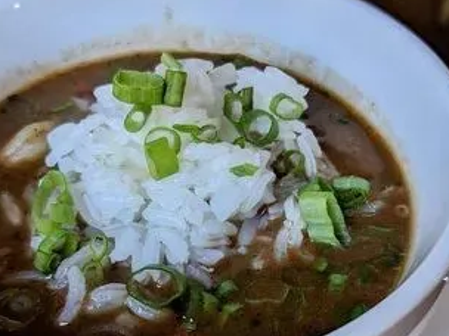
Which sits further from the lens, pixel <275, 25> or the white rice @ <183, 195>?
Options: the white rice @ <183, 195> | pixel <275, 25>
pixel <275, 25>

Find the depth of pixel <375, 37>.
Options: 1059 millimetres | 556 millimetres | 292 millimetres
292 millimetres

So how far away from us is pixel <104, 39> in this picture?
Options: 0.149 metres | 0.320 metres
0.320 metres

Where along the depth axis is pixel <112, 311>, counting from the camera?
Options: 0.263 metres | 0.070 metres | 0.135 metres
0.263 metres

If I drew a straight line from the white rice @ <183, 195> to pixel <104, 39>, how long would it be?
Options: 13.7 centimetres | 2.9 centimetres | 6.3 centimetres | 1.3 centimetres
6.3 centimetres

